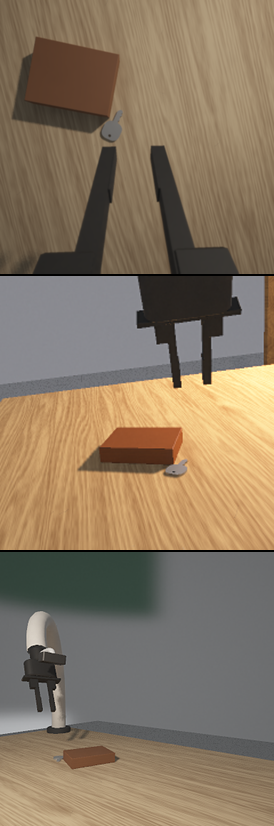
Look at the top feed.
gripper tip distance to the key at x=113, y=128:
12 cm
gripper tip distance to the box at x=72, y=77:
14 cm
